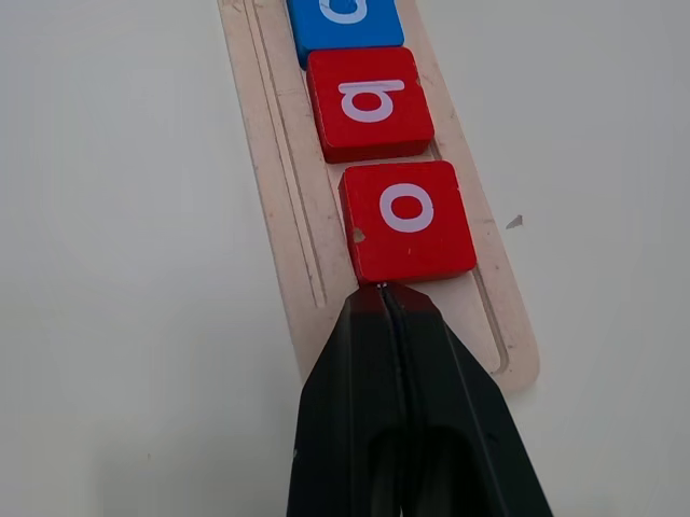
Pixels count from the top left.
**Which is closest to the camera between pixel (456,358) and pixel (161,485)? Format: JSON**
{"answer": "pixel (456,358)"}

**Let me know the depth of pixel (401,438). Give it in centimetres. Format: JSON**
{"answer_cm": 5.9}

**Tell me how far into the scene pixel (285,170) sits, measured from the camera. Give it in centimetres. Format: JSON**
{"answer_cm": 11.0}

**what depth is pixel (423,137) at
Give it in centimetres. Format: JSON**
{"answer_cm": 11.1}

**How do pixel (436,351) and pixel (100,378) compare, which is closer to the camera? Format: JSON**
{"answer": "pixel (436,351)"}

